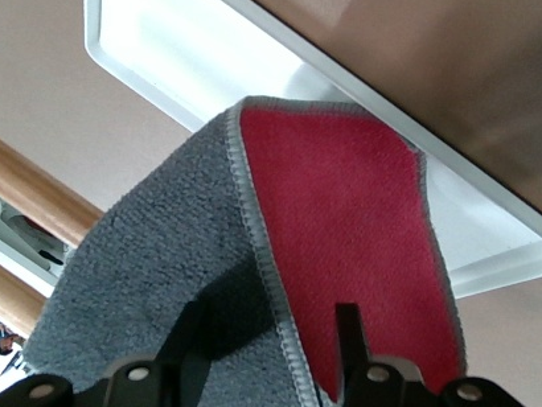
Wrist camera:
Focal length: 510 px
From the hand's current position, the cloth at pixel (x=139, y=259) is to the left.
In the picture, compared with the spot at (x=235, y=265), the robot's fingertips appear lower.
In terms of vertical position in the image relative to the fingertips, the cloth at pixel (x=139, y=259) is further up.
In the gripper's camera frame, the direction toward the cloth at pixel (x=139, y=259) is up.
